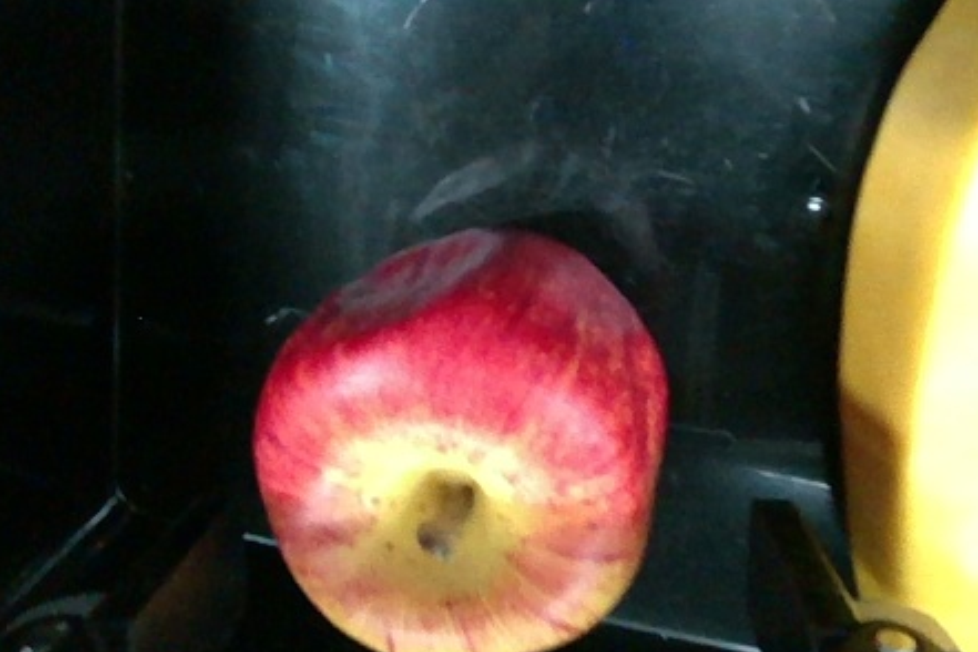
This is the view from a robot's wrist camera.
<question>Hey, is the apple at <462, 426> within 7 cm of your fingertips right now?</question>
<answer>Yes</answer>
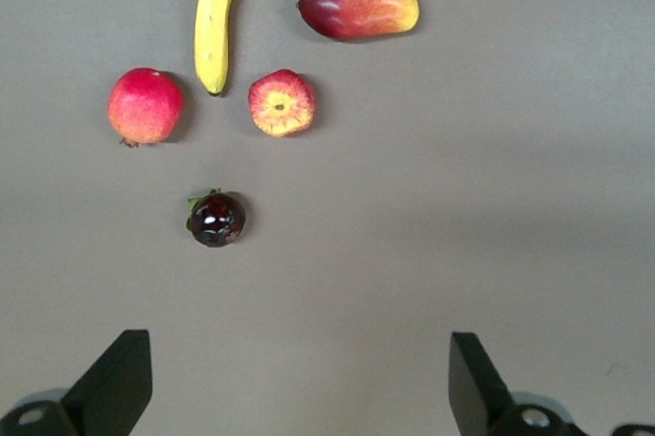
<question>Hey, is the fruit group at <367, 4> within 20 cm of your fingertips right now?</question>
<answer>No</answer>
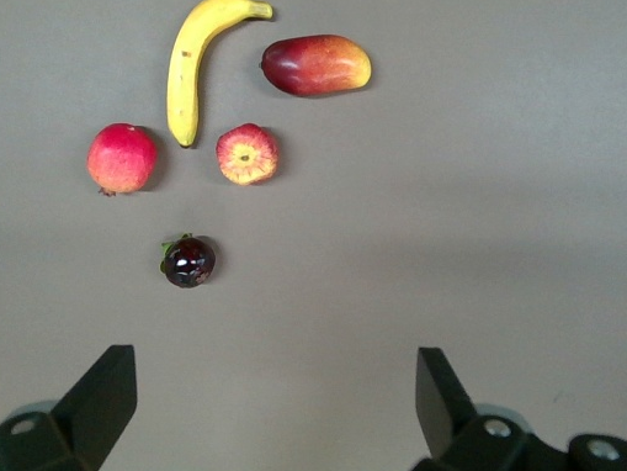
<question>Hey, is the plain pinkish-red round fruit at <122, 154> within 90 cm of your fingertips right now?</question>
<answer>Yes</answer>
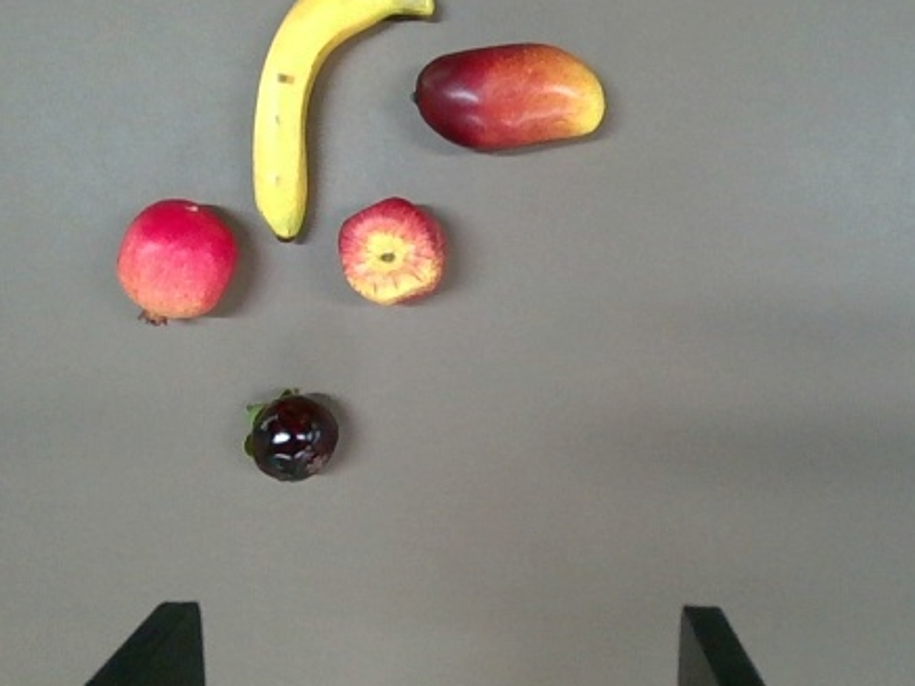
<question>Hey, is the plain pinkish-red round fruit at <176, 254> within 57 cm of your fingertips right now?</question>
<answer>Yes</answer>
